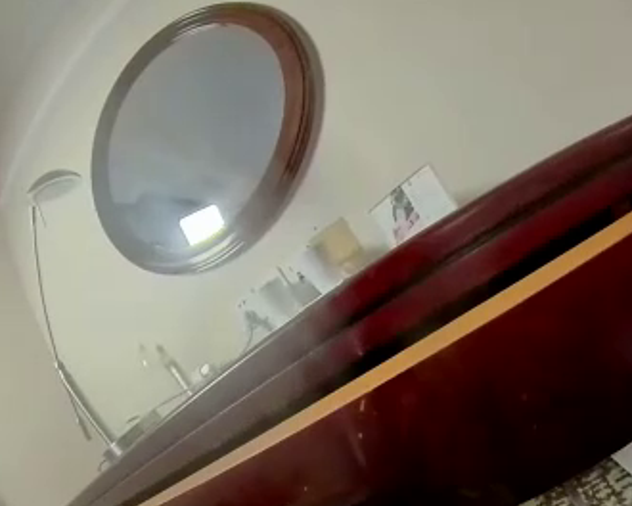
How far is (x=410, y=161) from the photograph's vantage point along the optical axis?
0.646 meters

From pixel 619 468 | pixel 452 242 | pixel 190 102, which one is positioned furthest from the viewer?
pixel 190 102

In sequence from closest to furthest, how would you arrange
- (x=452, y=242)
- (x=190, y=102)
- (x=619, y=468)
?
(x=452, y=242), (x=619, y=468), (x=190, y=102)

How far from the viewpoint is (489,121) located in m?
0.586

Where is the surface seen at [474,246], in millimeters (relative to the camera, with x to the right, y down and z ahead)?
(64, -5, 110)

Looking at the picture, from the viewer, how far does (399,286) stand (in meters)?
0.118

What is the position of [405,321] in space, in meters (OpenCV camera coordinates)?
(0.037, 0.028, 0.115)

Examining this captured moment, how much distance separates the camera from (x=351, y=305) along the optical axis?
124 millimetres

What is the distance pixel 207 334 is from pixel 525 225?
873 millimetres

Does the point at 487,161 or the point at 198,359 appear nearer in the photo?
the point at 487,161

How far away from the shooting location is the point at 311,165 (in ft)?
2.386

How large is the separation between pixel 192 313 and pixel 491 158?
88.0 centimetres

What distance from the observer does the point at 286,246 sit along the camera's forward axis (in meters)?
0.748

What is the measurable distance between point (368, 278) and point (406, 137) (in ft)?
2.041

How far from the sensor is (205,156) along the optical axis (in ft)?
2.696

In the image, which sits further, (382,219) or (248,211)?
(248,211)

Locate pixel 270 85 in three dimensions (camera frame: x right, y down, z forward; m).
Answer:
(-0.127, -0.431, 0.760)

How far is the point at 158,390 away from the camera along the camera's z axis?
92.3 centimetres

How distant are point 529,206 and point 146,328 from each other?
3.530ft

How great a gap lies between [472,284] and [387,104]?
670mm

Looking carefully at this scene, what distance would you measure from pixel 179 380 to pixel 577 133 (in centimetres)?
129.5

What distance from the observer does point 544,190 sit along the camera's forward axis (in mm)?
98

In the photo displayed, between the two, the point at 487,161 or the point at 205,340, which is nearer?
the point at 487,161
